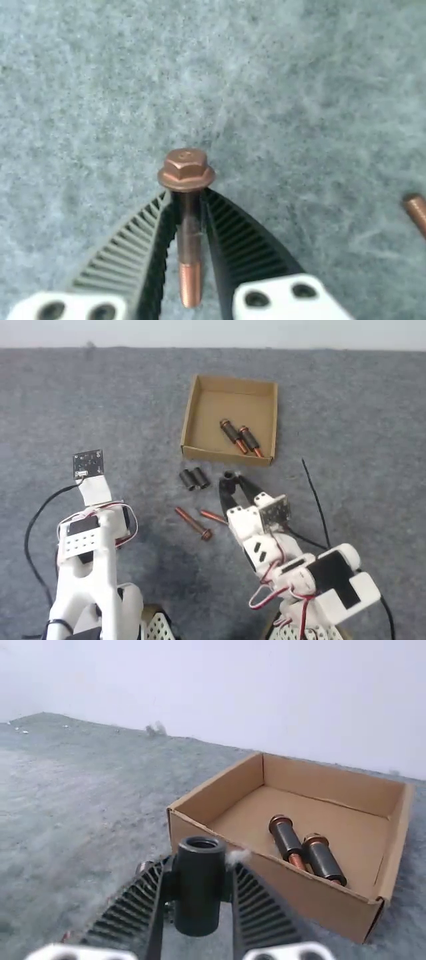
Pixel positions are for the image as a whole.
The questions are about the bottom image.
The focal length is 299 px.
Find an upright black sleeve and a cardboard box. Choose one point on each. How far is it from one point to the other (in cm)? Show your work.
Upright black sleeve: at (198, 882), depth ≈ 10.7 cm
Cardboard box: at (220, 797), depth ≈ 27.5 cm
Offset across the image ≈ 3.3 cm
Depth offset = 27.5 - 10.7 = 16.8 cm
Distance = √(offset across the image² + depth offset²) = √(3.3² + 16.8²) = 17.1 cm
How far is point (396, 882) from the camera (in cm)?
21.6
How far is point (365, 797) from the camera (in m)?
0.284
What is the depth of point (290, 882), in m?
0.180
